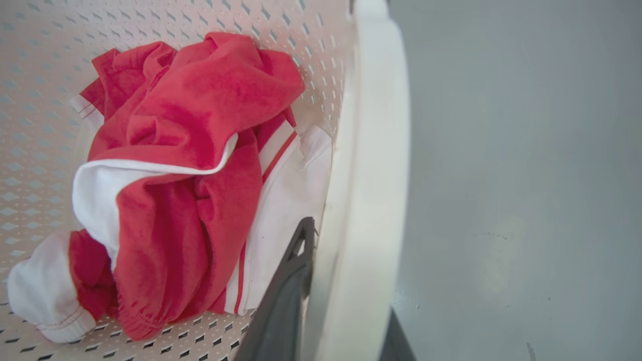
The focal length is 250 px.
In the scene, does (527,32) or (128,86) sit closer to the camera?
(128,86)

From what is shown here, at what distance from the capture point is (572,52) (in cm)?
35.7

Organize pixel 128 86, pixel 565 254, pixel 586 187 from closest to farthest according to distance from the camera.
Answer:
pixel 128 86, pixel 565 254, pixel 586 187

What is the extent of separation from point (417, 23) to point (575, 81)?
0.253 meters

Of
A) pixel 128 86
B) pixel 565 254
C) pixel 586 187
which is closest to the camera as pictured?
pixel 128 86

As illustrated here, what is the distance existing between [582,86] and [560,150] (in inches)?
4.11

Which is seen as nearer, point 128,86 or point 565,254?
point 128,86

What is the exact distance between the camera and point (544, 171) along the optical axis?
14.08 inches

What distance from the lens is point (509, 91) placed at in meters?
0.371

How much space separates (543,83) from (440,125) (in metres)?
0.168

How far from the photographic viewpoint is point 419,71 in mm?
390

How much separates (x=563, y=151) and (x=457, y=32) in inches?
9.52

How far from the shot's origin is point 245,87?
0.437 ft

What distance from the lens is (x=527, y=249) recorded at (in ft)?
0.874

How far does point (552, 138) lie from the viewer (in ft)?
1.180

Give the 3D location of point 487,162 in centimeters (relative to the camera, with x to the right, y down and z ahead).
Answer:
(21.8, -2.2, 32.2)

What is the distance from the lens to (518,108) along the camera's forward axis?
36.8 cm

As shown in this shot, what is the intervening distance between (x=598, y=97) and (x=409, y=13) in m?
0.313

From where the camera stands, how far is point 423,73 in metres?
0.390

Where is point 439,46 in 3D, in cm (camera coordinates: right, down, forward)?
(18.8, -21.2, 38.8)

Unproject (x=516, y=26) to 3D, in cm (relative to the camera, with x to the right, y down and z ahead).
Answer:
(30.4, -23.8, 37.1)

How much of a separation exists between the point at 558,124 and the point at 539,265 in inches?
9.23

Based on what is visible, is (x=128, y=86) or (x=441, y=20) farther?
(x=441, y=20)
